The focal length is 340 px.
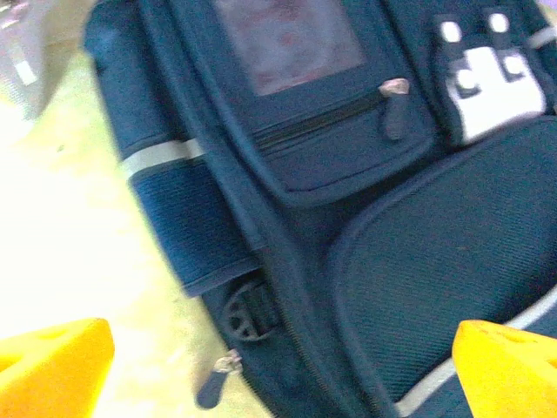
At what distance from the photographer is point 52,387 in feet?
0.23

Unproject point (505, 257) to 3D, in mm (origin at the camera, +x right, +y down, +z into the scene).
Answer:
(145, 31, 217)

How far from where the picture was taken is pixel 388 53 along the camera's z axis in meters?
0.22

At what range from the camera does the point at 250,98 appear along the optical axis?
18.6cm

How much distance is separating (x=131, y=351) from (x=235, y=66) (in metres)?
0.17

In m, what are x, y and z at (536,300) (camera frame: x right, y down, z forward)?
(0.163, 0.058, 0.214)

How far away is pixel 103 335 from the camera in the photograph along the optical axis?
0.296 feet

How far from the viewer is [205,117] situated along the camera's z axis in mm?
182

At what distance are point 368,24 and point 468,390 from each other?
21.6 cm

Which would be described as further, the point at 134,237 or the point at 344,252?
the point at 134,237

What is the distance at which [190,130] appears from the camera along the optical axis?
0.19 metres

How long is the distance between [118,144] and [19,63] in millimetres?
55

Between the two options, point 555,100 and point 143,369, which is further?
point 555,100

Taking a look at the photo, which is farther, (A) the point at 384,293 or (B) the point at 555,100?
(B) the point at 555,100

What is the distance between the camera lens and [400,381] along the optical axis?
181 mm

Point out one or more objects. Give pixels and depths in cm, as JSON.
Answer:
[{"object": "bag", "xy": [392, 261], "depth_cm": 18.6}]

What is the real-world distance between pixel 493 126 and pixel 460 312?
0.13 meters

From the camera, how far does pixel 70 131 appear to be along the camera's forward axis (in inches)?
8.09
